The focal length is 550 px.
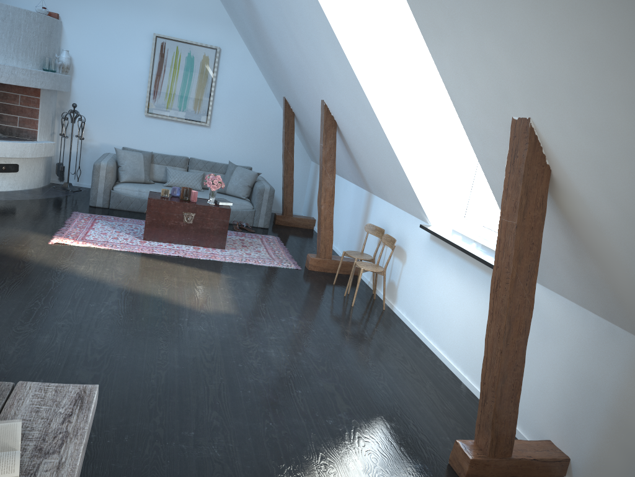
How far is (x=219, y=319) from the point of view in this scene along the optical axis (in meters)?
4.38

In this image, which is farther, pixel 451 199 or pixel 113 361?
pixel 451 199

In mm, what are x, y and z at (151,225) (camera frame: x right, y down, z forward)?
(-1851, -149, 6135)

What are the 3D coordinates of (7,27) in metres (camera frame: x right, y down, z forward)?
(-3.80, -2.58, 6.74)

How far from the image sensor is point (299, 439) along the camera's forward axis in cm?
299

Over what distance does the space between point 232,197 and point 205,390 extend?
4.85 metres

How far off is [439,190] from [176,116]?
5057 millimetres

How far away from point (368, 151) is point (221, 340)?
240 centimetres

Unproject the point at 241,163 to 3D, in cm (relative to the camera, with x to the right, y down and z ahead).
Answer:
(-122, -120, 885)

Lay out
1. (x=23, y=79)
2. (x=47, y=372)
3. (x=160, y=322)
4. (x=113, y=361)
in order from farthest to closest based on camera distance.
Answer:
1. (x=23, y=79)
2. (x=160, y=322)
3. (x=113, y=361)
4. (x=47, y=372)

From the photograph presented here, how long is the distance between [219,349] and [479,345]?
6.08 feet

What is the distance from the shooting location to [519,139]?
8.25 feet

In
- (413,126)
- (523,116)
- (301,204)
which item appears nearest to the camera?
(523,116)

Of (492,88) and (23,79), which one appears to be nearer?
(492,88)

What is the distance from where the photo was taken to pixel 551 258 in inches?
120

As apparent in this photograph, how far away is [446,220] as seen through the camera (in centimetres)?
487

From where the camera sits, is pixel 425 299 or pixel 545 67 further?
pixel 425 299

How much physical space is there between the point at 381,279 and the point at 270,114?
4.09m

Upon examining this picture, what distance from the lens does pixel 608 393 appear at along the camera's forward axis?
282cm

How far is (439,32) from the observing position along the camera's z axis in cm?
273

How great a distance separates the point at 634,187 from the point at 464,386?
2326 mm

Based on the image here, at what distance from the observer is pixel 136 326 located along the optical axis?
13.1 feet

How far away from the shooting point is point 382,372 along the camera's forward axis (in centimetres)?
399
